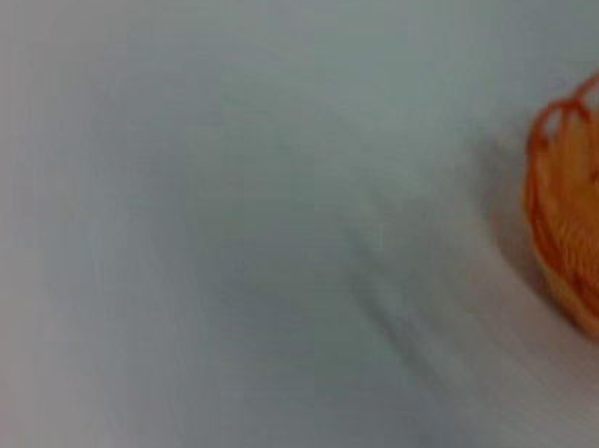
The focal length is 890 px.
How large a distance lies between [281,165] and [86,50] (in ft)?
0.285

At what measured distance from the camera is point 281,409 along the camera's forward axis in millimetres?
267

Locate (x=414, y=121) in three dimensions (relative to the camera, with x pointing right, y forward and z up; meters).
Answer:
(0.046, 0.354, 0.041)

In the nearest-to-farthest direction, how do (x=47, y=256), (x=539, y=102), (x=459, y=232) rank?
(x=47, y=256) → (x=459, y=232) → (x=539, y=102)

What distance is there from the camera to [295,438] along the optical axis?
0.262 meters

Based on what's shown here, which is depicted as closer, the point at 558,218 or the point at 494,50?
the point at 558,218

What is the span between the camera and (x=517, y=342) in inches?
11.83

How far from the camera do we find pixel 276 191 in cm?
31.7

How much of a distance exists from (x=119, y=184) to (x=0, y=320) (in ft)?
0.208

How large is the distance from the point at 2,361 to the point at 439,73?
0.698ft

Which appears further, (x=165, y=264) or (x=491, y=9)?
(x=491, y=9)

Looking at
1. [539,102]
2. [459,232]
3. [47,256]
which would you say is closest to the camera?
[47,256]

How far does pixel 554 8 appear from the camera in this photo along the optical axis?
1.385 ft

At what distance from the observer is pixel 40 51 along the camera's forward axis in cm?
33.3

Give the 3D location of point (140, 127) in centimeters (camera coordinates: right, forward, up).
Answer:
(-5.7, 32.1, 3.5)

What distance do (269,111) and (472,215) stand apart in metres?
0.086

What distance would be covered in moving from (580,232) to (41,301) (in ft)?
0.615

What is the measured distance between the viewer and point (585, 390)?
29.5cm

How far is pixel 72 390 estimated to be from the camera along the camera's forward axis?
25.6cm

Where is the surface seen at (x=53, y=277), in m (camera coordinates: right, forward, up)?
(-0.076, 0.277, -0.017)

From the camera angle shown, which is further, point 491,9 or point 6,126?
point 491,9

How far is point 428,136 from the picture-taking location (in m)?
0.351

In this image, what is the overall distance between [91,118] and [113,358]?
9.6 centimetres
